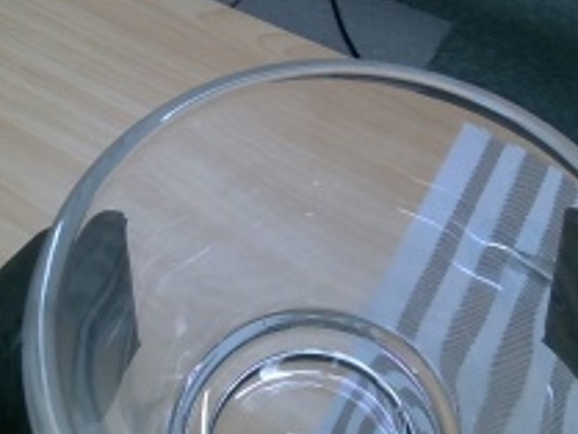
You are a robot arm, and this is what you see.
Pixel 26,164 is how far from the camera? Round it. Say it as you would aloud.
Thirty-one centimetres.
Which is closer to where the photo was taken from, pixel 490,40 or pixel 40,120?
Pixel 40,120.
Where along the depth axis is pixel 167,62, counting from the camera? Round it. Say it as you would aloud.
Thirty-five centimetres.
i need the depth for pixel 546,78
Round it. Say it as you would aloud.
One hundred twenty-six centimetres.
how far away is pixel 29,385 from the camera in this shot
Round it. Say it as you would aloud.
Seven centimetres.
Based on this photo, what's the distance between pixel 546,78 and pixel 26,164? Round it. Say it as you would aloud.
One hundred twenty centimetres.
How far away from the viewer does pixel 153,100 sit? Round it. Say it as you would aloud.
Thirty-four centimetres.
